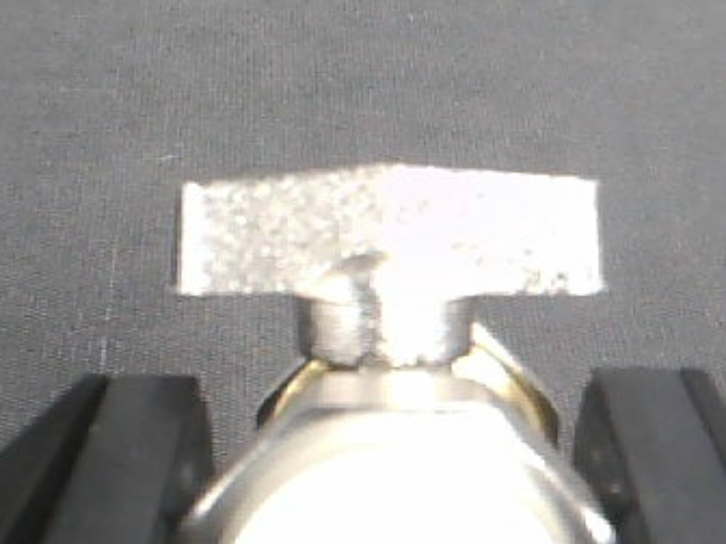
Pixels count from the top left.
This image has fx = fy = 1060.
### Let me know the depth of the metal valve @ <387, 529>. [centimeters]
9.2 centimeters

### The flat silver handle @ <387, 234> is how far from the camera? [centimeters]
10.2 centimeters

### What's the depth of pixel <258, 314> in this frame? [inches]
15.5 inches

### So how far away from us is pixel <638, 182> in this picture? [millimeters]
436 millimeters

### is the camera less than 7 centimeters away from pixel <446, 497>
No

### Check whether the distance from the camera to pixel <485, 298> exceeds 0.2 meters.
Yes

